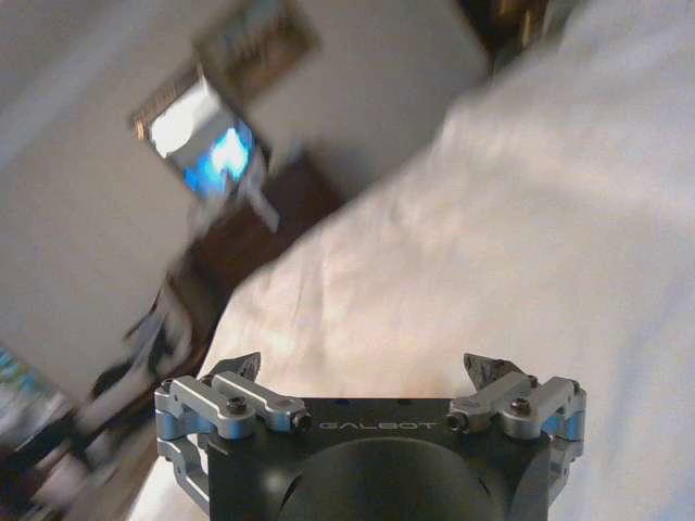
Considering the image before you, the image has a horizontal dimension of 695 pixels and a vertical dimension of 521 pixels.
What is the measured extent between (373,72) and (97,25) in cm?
207.4

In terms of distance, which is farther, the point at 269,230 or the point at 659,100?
the point at 269,230

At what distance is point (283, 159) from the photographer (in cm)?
309.5

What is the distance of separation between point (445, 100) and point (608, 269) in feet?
10.860

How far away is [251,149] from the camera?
345.1 cm

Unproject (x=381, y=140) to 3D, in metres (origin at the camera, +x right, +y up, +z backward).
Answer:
(0.324, 1.022, -3.525)

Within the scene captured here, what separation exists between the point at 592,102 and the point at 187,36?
3.276m

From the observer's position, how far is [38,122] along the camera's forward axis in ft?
10.877

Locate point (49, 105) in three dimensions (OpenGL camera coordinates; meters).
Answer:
(-2.290, 1.234, -3.284)

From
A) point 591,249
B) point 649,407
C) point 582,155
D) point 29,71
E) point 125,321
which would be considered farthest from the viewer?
point 125,321

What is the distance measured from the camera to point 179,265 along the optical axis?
3.069 m

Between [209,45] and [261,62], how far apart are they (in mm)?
408

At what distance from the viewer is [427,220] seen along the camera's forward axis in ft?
3.327

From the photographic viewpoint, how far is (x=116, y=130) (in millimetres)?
3373

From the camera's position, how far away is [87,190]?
3.500 metres

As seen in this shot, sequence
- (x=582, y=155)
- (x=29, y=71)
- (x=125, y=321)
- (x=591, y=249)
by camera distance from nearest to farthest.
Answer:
1. (x=591, y=249)
2. (x=582, y=155)
3. (x=29, y=71)
4. (x=125, y=321)

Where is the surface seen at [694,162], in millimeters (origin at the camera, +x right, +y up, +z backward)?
(392, 113, -469)

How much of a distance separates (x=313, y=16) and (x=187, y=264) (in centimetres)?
211.6

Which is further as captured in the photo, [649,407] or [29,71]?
[29,71]

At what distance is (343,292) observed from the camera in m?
0.997

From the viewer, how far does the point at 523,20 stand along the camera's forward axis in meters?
2.111

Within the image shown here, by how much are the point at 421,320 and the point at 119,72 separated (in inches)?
138.96
